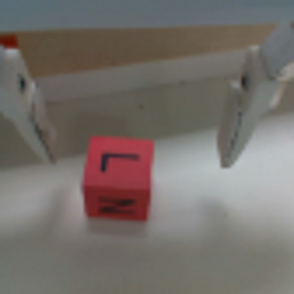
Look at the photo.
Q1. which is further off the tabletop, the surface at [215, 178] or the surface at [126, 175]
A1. the surface at [126, 175]

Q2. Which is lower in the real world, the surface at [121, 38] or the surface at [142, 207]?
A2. the surface at [142, 207]

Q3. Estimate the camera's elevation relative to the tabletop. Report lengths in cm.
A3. 19.1 centimetres

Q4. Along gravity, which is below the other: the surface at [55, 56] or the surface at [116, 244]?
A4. the surface at [116, 244]

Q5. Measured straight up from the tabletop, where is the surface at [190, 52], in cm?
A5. 7.1 centimetres

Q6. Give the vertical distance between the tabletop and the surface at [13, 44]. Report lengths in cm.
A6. 8.9 centimetres

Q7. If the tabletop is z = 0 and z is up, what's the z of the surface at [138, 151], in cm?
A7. 3.3 centimetres

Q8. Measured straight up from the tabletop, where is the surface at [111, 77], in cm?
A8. 1.5 centimetres

